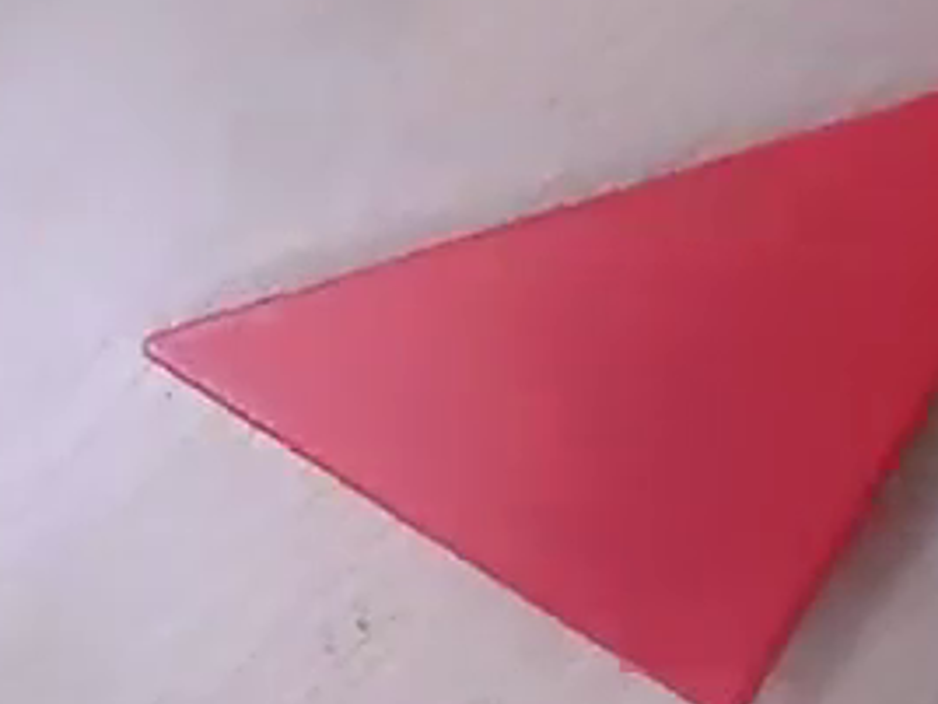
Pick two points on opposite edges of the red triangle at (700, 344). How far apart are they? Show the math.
Actual size: about 4.1 cm
Edge pixels: (651, 184), (789, 632)
Size in pixels = sqrt((789 - 651)^2 + (632 - 184)^2) = 469 px
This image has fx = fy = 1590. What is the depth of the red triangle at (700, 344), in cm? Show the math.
Depth = focal length * actual size / size in pixels = 1590 * 4.1 / 469 = 13.9 cm
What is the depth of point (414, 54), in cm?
15.2
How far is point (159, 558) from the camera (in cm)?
16.4
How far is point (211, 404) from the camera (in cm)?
16.1
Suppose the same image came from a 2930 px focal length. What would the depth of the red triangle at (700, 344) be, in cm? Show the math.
Depth = focal length * actual size / size in pixels = 2930 * 4.1 / 469 = 25.6 cm
